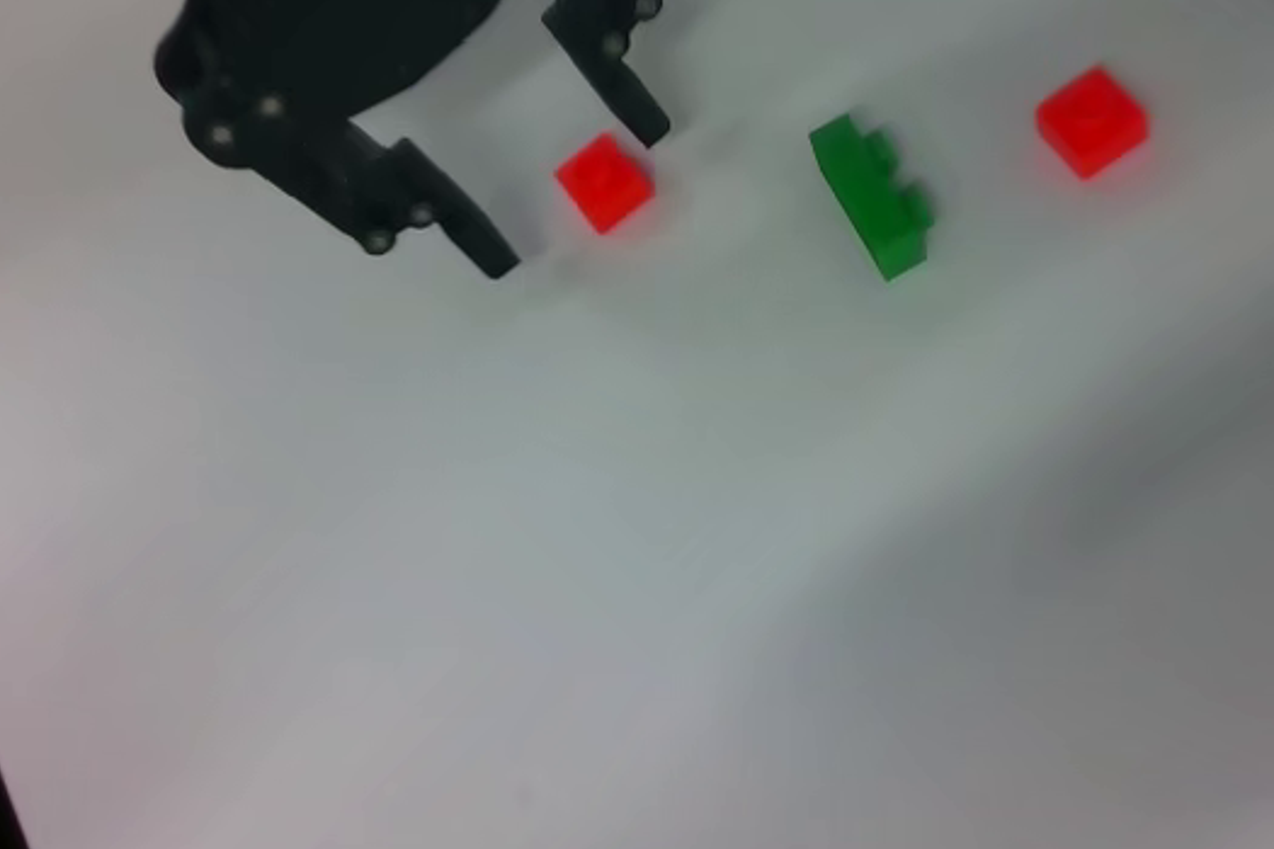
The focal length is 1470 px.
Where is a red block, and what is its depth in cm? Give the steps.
Pixel: (1095, 120)
Edges: (1054, 149), (1132, 95)
Size in the image = √((1132 − 1054)² + (149 − 95)²) = 95 px
Real size ≈ 1.8 cm
Depth = focal length × real size ÷ size in the image = 1470 × 1.8 ÷ 95 = 27.9 cm
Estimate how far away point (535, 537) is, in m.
0.307
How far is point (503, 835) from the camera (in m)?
0.286
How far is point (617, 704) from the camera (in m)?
0.288
